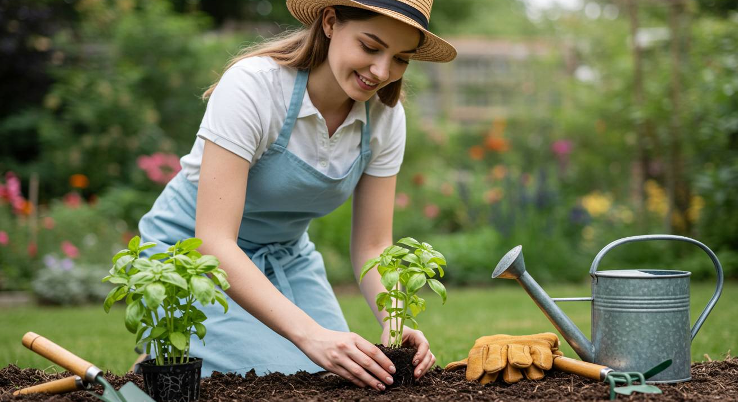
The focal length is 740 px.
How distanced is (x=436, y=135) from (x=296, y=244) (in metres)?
7.11

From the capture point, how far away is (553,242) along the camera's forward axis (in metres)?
6.52

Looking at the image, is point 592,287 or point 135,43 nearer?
point 592,287

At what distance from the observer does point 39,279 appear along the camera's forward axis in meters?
5.56

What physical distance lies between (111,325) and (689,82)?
5689mm

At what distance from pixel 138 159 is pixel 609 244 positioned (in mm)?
6187

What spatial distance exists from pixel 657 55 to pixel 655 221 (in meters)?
2.36

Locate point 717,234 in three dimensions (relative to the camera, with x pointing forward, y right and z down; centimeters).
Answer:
(615, 289, 28)

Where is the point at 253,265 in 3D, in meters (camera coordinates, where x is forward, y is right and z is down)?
(2.05, -0.32, 0.18)

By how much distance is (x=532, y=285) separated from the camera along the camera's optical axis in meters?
2.05

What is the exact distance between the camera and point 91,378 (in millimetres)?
1732

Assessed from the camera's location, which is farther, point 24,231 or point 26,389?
point 24,231

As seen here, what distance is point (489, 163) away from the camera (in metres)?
10.1

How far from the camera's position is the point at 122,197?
22.3 ft

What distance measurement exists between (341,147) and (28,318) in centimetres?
330

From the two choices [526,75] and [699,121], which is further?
[526,75]

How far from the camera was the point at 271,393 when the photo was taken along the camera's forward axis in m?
1.96

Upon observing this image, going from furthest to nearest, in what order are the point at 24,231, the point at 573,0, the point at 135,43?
the point at 573,0 → the point at 135,43 → the point at 24,231

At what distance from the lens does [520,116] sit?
10.3 metres

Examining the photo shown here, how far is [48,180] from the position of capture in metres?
7.78

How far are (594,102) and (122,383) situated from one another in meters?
7.70

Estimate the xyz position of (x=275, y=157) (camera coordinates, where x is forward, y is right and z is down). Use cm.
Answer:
(235, -29, -14)

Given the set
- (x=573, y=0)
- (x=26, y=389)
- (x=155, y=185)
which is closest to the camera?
(x=26, y=389)
